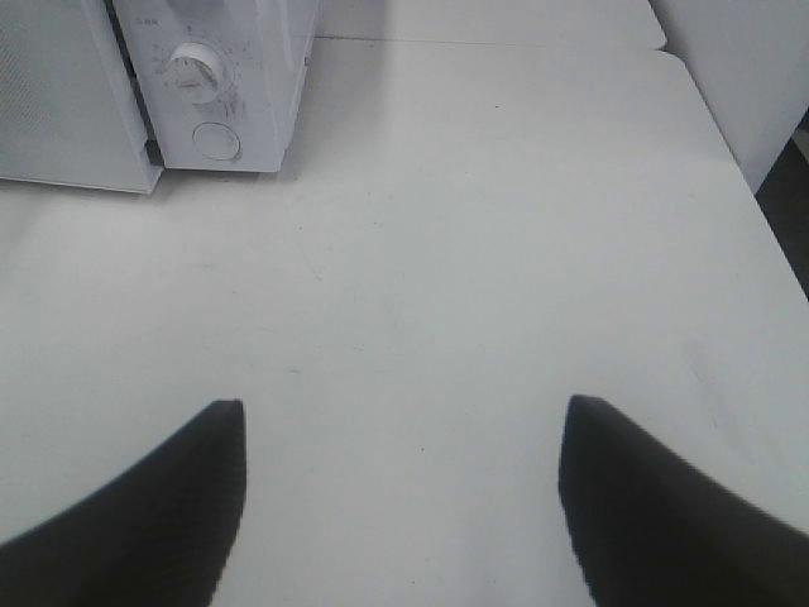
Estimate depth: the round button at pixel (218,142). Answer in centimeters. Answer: 49.2 centimeters
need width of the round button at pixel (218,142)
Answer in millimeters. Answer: 35 millimeters
